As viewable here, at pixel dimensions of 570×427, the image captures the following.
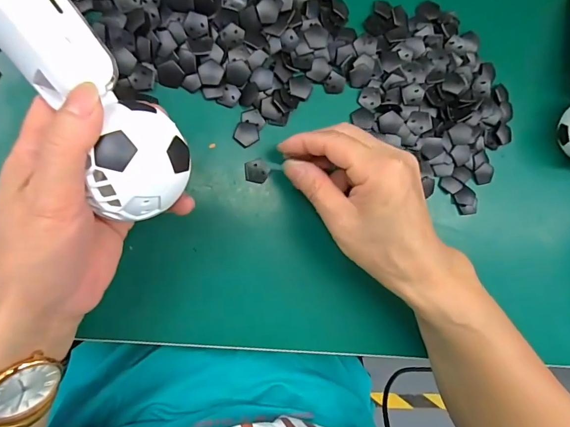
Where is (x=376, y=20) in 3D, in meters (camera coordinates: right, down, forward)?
(0.076, -0.162, 0.303)

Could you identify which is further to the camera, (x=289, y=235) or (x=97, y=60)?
(x=289, y=235)

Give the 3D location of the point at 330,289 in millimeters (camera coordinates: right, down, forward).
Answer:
(35, 60, 298)

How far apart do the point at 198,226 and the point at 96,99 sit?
13.2cm

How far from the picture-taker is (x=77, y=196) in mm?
161

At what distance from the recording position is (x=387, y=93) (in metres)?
0.300

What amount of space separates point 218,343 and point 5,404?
13.3 cm

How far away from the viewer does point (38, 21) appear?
0.486 feet

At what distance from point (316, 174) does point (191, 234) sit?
0.336 feet

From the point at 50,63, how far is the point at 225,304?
0.638ft

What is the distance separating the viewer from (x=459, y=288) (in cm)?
24.4

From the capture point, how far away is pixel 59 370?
0.187m

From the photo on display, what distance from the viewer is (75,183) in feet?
0.520

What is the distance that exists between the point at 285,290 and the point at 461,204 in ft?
0.548

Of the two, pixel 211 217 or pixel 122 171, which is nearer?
pixel 122 171

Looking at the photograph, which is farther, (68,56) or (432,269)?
(432,269)

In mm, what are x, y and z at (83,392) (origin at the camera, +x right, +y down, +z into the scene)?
(-163, 144, 292)

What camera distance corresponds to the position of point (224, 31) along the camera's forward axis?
265 mm

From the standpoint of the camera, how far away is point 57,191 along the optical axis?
154 millimetres

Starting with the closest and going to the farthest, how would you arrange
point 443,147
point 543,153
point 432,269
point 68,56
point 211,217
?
point 68,56 < point 432,269 < point 211,217 < point 443,147 < point 543,153

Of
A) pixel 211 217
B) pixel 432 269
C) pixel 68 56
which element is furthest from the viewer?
pixel 211 217

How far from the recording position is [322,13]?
0.951 ft

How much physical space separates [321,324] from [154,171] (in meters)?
0.186
